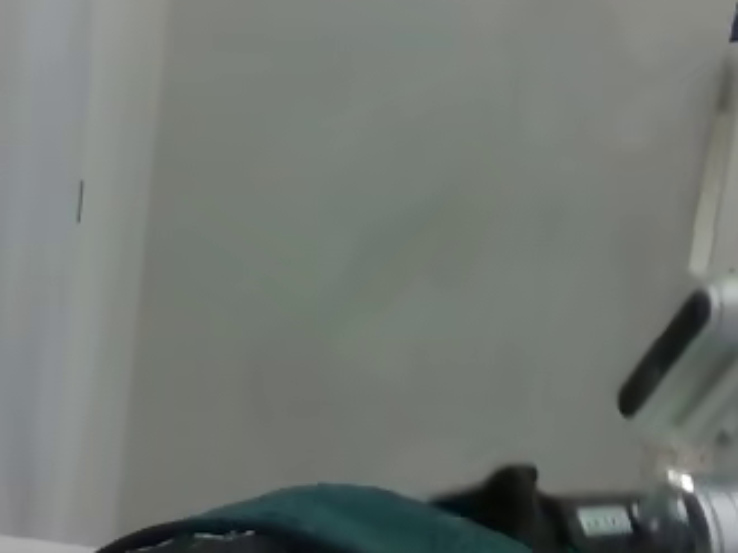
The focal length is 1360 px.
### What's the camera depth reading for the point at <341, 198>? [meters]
1.64 metres.

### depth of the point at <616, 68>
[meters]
1.63 metres.

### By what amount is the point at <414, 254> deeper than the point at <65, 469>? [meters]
0.27 metres.

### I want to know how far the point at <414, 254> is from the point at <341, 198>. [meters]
0.11 metres.

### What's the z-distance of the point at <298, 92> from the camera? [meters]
1.62 metres.

